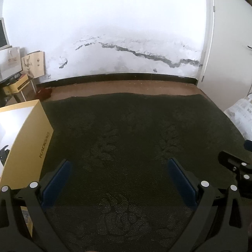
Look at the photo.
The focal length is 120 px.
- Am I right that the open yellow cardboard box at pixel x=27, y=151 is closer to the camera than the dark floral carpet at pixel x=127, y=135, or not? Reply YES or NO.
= YES
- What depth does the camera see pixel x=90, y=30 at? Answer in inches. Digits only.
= 39.8
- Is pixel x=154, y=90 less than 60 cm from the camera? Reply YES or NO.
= NO
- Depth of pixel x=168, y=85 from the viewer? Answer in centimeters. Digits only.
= 152.6
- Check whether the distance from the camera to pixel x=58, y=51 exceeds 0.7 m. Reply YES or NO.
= YES
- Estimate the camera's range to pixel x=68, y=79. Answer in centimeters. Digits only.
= 140.3
